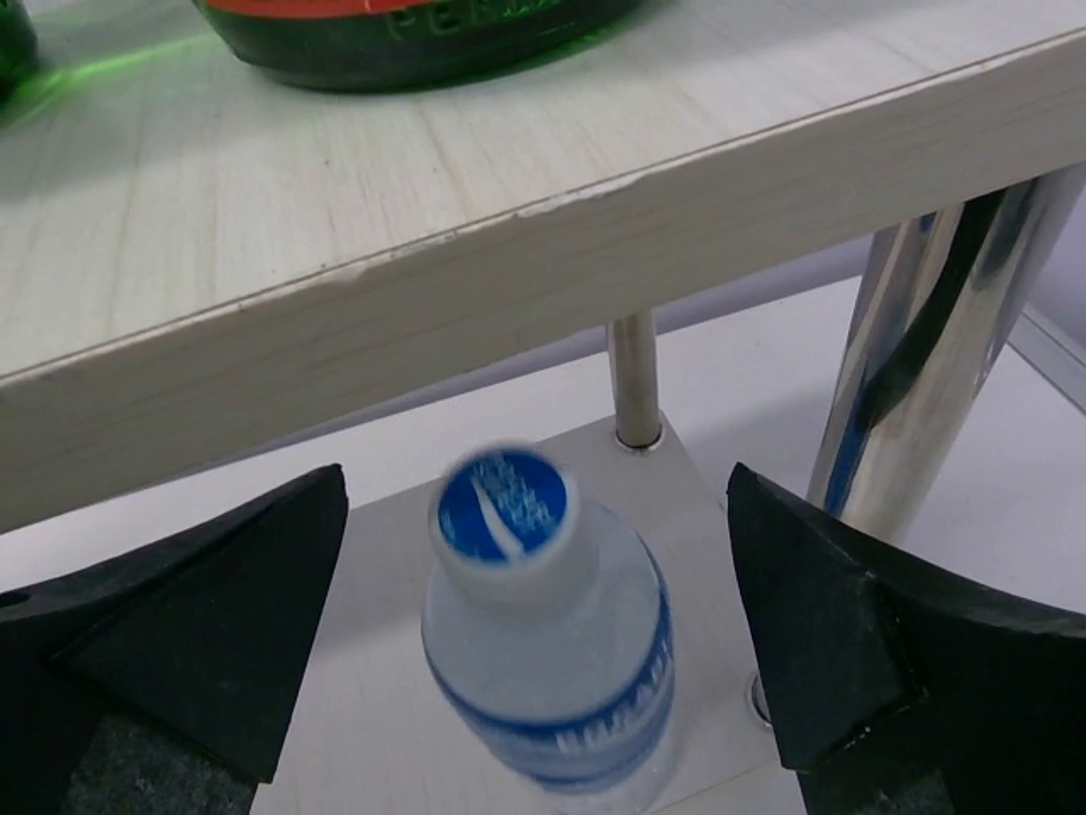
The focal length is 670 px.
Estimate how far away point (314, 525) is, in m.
0.132
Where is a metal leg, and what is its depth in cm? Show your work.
Pixel: (632, 335)
Opposite edges: (614, 382), (656, 379)
Size in the image = sqrt((656 - 614)^2 + (382 - 379)^2) = 42 px
Real size ≈ 2.1 cm
Depth = focal length * real size / size in the image = 670 * 2.1 / 42 = 33.5 cm
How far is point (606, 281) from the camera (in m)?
0.063
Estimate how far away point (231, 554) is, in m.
0.100
